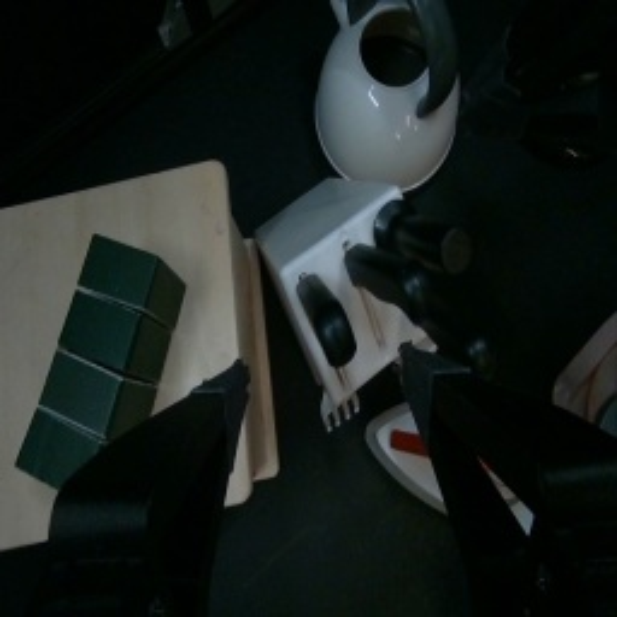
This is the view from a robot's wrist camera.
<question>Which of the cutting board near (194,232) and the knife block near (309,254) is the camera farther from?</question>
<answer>The cutting board.</answer>
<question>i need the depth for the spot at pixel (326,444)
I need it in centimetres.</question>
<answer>Roughly 30.0 cm.</answer>
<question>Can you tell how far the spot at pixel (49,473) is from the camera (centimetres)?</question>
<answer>Roughly 16.4 cm.</answer>
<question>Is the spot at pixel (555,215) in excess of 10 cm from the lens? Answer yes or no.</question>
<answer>Yes.</answer>
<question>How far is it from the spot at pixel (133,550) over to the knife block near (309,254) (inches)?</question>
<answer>Roughly 5.3 in.</answer>
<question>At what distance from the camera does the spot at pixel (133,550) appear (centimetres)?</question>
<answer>Roughly 6.9 cm.</answer>
